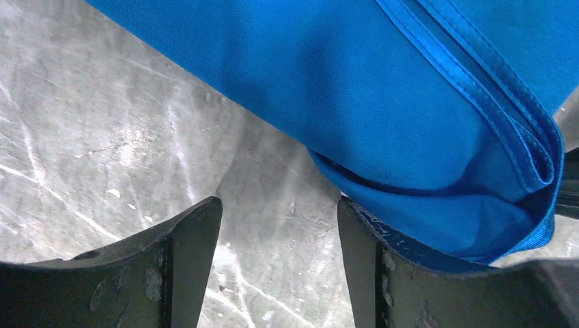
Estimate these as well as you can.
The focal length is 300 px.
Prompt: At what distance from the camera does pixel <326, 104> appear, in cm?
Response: about 12.7 cm

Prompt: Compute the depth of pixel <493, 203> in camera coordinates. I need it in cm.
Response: about 13.3 cm

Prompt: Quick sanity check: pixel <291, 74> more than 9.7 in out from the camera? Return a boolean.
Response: false

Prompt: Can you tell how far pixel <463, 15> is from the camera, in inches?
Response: about 4.8 in

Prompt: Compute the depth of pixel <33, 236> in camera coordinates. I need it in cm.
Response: about 15.5 cm

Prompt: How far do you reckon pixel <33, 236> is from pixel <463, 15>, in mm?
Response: about 234 mm

